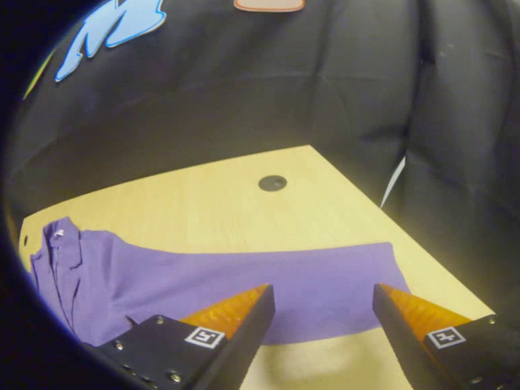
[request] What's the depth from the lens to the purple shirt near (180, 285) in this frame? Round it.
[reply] 23 cm
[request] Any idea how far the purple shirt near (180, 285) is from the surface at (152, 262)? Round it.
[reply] 6 cm
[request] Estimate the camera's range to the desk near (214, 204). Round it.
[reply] 35 cm
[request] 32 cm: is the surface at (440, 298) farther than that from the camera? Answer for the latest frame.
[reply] no
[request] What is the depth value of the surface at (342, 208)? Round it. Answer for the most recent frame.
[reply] 30 cm
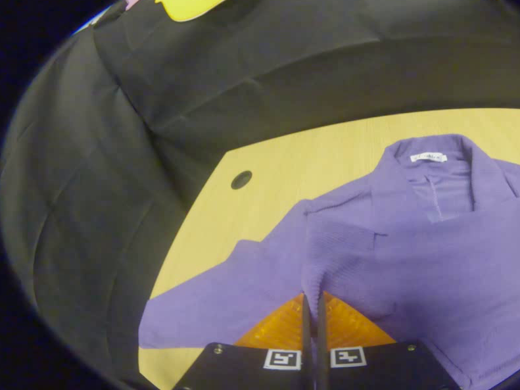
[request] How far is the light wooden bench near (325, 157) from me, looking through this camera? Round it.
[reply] 38 cm
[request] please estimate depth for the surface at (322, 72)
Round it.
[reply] 34 cm
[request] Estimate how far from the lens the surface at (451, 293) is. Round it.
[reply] 10 cm
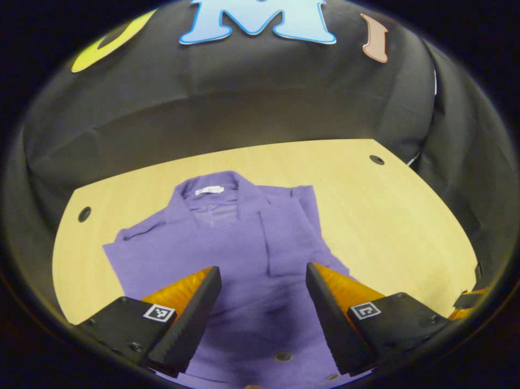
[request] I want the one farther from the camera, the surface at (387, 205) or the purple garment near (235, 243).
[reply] the surface at (387, 205)
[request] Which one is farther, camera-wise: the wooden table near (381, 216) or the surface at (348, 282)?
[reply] the wooden table near (381, 216)
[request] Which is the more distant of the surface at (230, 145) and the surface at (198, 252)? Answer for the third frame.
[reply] the surface at (230, 145)
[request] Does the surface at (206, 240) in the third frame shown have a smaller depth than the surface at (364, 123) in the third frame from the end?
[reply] yes
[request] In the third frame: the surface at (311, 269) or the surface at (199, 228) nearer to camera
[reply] the surface at (311, 269)
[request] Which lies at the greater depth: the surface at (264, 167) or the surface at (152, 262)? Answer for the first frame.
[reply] the surface at (264, 167)
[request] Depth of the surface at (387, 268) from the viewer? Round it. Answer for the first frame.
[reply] 20 cm
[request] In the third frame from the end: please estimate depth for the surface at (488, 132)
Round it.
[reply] 21 cm
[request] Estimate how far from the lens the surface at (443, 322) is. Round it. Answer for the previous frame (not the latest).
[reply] 9 cm
